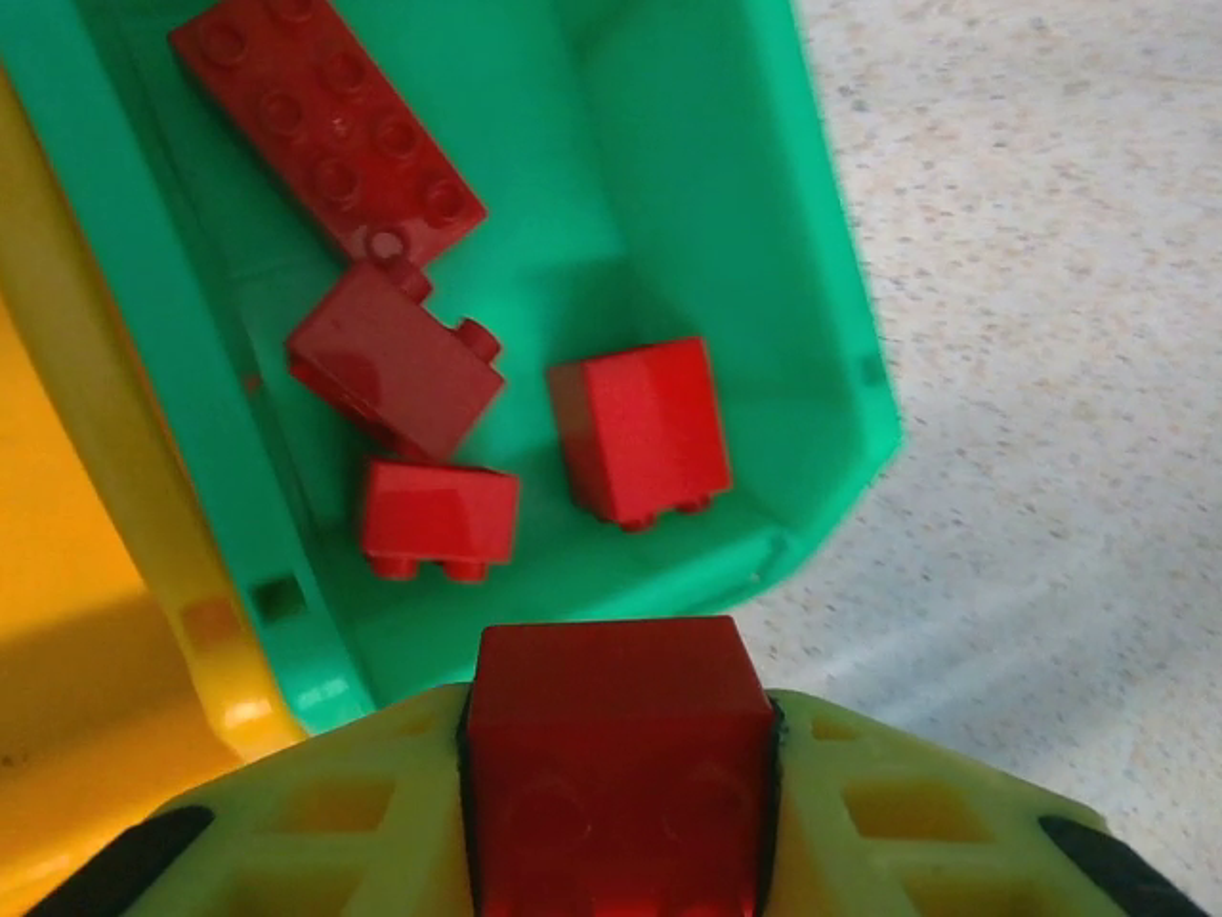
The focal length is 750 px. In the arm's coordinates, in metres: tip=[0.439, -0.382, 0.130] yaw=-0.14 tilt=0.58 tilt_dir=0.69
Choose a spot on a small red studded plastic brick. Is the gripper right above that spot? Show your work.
Small red studded plastic brick: at (615, 755)
Going straight down, the gripper lands at: (621, 730)
Error right in the picture ≈ -0.009 m
Error up in the picture ≈ 0.007 m (as if seen from straight overhead; perspective puts the point's pixel below the landing spot)
Picture right, in the arm's axes = (cos(yaw), sin(yaw)) = (cos(-0.14), sin(-0.14)) = (0.990, -0.140)
Picture up, in the arm's axes = (-sin(yaw), cos(yaw)) = (0.140, 0.990)
Move = error right × picture right + error up × picture up = -0.009 × (0.990, -0.140) + 0.007 × (0.140, 0.990) = (-0.008, 0.008) m
New position = tip + move = (0.439, -0.382) + (-0.008, 0.008) = (0.431, -0.374) m
Length of the move = √((-0.008)² + 0.008²) = 0.011 m
Lined up (within 0.02 m)? 0.011 < 0.02, so yes
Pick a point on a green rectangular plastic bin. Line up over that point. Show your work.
Green rectangular plastic bin: at (841, 344)
Going straight down, the gripper lands at: (621, 730)
Error right in the picture ≈ 0.059 m
Error up in the picture ≈ 0.054 m
Picture right, in the arm's axes = (cos(yaw), sin(yaw)) = (cos(-0.14), sin(-0.14)) = (0.990, -0.140)
Picture up, in the arm's axes = (-sin(yaw), cos(yaw)) = (0.140, 0.990)
Move = error right × picture right + error up × picture up = 0.059 × (0.990, -0.140) + 0.054 × (0.140, 0.990) = (0.066, 0.045) m
New position = tip + move = (0.439, -0.382) + (0.066, 0.045) = (0.505, -0.337) m
Length of the move = √(0.066² + 0.045²) = 0.080 m
Lined up already (within 0.02 m)? 0.080 ≥ 0.02, so no
